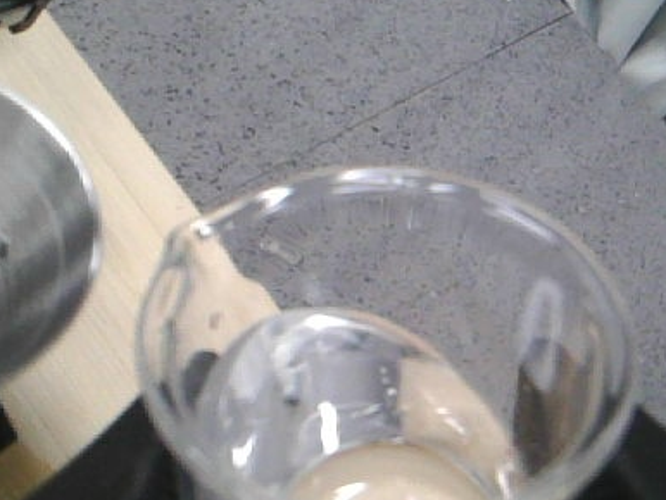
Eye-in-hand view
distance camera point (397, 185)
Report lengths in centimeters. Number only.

9.8

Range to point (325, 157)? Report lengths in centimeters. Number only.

34.4

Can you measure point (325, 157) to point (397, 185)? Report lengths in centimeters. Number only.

24.8

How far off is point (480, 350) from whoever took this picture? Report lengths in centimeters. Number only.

11.0

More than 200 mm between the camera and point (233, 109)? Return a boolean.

true

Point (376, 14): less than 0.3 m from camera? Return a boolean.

false

